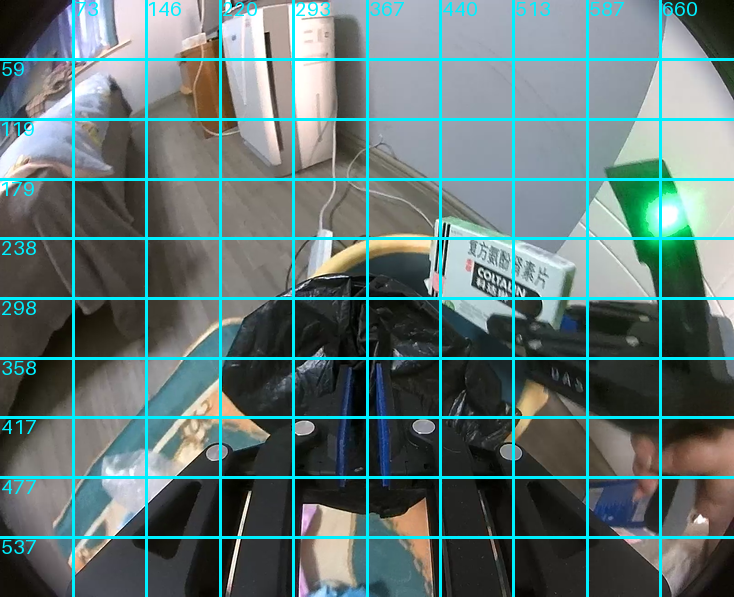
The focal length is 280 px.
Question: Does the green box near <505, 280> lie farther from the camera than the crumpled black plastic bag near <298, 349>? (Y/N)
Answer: Y

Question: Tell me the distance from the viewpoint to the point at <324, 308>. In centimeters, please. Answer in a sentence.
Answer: In camera coordinates, the point at <324, 308> has a depth of 14.1 cm.

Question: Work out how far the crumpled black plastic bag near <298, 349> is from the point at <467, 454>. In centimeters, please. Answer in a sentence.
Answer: distance from the crumpled black plastic bag near <298, 349> to the point at <467, 454> is roughly 9.6 cm

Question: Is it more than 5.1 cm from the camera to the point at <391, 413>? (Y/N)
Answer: Y

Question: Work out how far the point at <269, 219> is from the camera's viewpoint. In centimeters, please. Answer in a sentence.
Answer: Along the camera's viewing axis, the point at <269, 219> is 71.7 cm out.

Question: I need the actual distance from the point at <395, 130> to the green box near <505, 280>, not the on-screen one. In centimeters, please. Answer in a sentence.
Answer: The direct distance between the point at <395, 130> and the green box near <505, 280> works out to 70.7 cm.

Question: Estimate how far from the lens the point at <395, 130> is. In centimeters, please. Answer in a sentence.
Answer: The distance from the camera to the point at <395, 130> is 69.5 cm.

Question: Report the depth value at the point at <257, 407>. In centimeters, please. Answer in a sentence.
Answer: The camera sees the point at <257, 407> at a depth of 13.2 cm.

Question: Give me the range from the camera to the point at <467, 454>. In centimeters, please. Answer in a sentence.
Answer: From the lens, the point at <467, 454> is about 6.3 cm away.

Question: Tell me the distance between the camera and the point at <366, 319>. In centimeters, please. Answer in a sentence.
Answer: The point at <366, 319> sits 14.0 cm from the camera.

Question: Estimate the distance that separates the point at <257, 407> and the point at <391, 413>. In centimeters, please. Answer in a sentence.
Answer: The actual distance between the point at <257, 407> and the point at <391, 413> is close to 8.3 cm.

